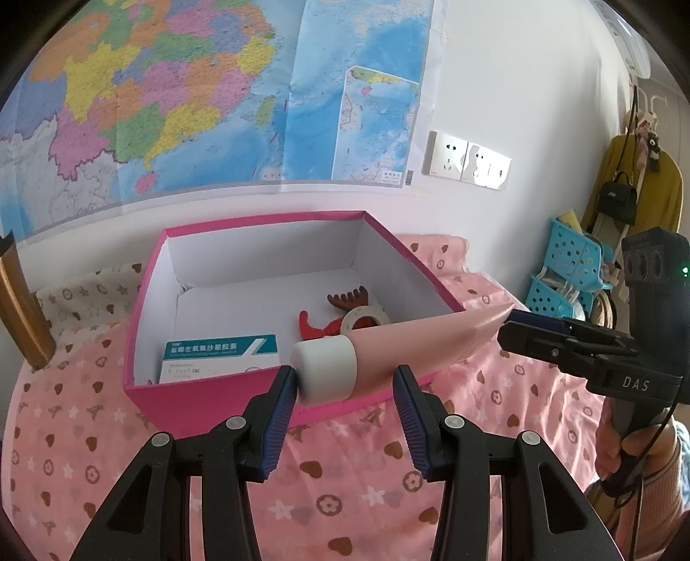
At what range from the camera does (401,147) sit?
0.375 meters

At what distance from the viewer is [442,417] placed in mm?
79

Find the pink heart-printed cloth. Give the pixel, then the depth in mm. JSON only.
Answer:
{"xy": [345, 496], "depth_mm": 183}

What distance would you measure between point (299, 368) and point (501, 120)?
60.7cm

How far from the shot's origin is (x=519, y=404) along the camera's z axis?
0.870 feet

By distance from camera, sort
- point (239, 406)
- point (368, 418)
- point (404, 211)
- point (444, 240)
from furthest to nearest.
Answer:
point (444, 240) → point (404, 211) → point (368, 418) → point (239, 406)

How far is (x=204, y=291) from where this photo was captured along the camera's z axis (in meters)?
0.347

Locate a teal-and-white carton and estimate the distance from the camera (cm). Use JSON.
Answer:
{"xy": [220, 355], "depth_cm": 22.4}

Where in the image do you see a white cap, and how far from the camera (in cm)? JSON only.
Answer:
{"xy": [325, 370], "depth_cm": 10.5}

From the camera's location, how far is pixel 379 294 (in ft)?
1.243

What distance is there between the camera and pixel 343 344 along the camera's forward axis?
0.113 metres

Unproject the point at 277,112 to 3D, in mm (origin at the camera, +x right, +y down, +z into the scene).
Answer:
(-90, -252, 277)

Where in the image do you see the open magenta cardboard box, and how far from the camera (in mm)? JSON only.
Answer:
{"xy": [142, 327], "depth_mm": 181}

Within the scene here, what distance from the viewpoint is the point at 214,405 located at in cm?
16.1

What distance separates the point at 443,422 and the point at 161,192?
39.7 cm

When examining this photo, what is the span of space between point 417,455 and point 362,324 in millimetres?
237

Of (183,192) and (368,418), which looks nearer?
(368,418)

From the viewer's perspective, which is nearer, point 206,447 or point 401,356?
point 206,447

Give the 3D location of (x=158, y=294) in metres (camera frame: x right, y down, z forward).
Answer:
(-0.207, -0.010, 0.241)

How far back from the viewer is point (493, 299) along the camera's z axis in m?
0.448

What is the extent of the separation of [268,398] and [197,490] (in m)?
0.175
